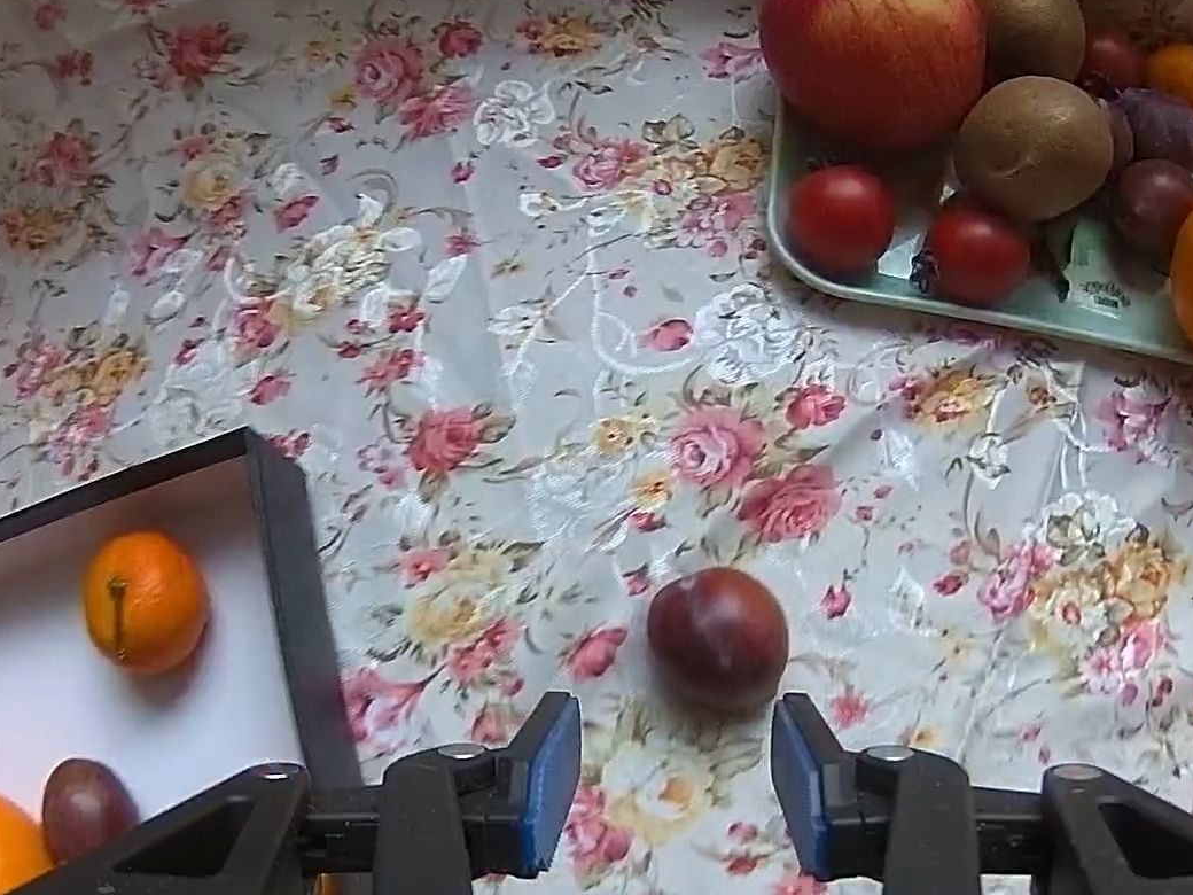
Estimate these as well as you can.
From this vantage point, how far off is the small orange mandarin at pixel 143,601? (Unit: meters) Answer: Somewhere near 0.206 meters.
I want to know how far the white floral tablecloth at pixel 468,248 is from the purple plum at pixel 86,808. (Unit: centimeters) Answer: Close to 21.8 centimeters.
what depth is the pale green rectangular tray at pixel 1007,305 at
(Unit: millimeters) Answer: Its depth is about 264 millimeters.
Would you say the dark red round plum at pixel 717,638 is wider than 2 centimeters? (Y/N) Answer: Y
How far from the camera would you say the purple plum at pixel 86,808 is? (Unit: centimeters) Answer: It's roughly 19.5 centimeters from the lens.
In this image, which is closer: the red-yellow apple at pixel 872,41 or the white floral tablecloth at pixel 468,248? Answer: The red-yellow apple sits closer.
